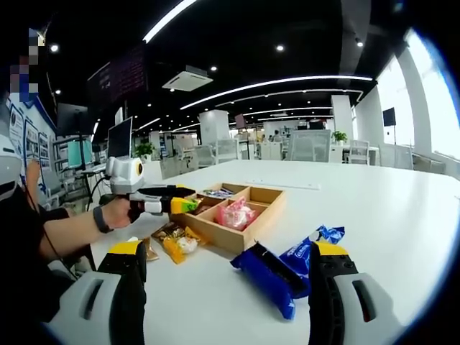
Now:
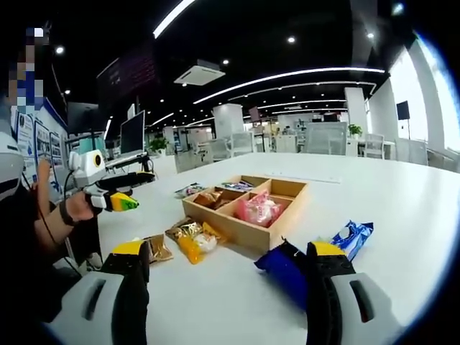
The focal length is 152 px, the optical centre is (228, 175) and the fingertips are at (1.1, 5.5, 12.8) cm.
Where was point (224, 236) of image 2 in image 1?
[204, 239]
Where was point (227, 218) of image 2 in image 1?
[206, 222]
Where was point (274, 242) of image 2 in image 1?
[247, 244]
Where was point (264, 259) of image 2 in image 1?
[238, 258]
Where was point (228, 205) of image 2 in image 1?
[208, 211]
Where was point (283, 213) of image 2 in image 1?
[257, 219]
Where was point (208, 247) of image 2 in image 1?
[189, 249]
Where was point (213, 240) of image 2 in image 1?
[193, 242]
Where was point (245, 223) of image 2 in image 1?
[222, 227]
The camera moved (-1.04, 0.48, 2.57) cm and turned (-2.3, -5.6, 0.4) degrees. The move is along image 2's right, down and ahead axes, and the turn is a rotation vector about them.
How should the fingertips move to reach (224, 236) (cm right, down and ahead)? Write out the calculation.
In image 1: (204, 239)
Lens distortion: small
Without the rotation = (204, 239) rotated by (2.3, 5.6, -0.4) degrees = (220, 231)
Shift in y = 231 - 236 = -5 px, too small to triangulate
Estimated depth ≈ 22.6 cm
Right of the camera ≈ -0.5 cm
Down from the camera ≈ 9.7 cm
Offset = (right, down, depth) - fingertips = (-0.5, 9.7, 22.6) - (1.1, 5.5, 12.8) = (-1.6, 4.2, 9.8) cm
Is that point where the fingertips would close? no
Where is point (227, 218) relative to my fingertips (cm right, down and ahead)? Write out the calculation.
In image 1: (206, 222)
Lens distortion: small
Without the rotation = (206, 222) rotated by (2.3, 5.6, -0.4) degrees = (221, 215)
Shift in x = 221 - 227 = -6 px, too small to triangulate
Estimated depth ≈ 21.7 cm
Right of the camera ≈ -0.1 cm
Down from the camera ≈ 6.3 cm
Offset = (right, down, depth) - fingertips = (-0.1, 6.3, 21.7) - (1.1, 5.5, 12.8) = (-1.2, 0.8, 8.9) cm
Is that point where the fingertips would close? no
